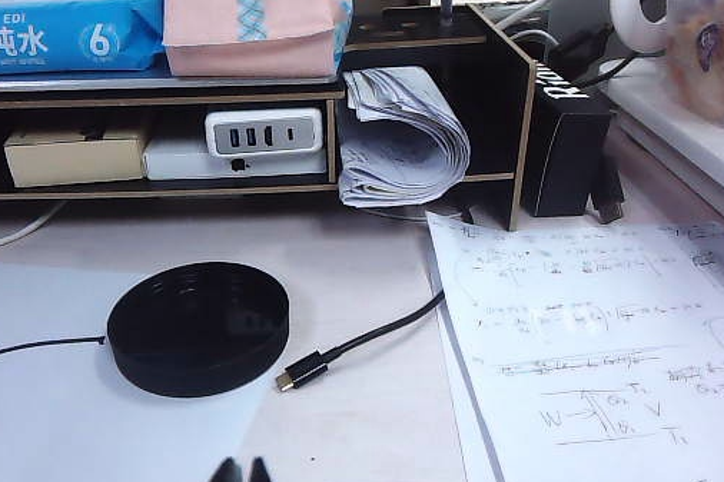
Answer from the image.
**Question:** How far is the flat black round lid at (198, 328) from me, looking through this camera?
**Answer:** approx. 36.7 centimeters

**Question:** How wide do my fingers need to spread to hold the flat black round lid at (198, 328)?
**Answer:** approx. 9.6 centimeters

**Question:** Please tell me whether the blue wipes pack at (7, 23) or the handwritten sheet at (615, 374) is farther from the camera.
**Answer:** the blue wipes pack

